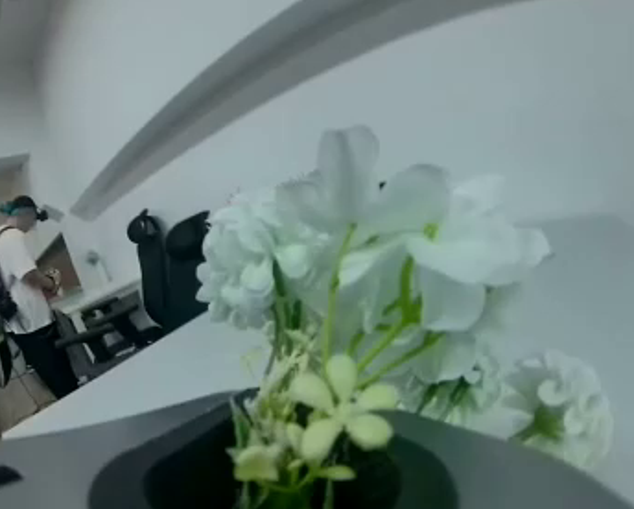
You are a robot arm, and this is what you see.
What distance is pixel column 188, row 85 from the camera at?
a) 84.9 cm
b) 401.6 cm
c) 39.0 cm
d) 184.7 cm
a)
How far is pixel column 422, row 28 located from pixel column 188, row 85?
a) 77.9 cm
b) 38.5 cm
a)
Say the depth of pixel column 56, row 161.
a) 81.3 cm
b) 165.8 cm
b)
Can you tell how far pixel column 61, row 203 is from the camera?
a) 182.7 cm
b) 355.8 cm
a)
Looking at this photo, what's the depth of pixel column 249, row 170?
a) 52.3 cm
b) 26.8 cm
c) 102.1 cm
c)
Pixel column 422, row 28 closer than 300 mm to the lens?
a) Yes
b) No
b)
